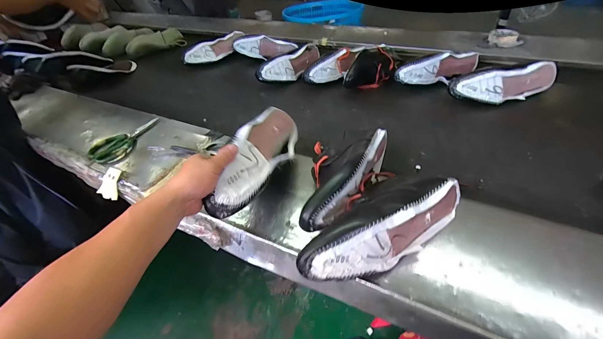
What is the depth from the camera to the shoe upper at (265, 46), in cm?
112.2
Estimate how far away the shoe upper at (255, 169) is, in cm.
51.3
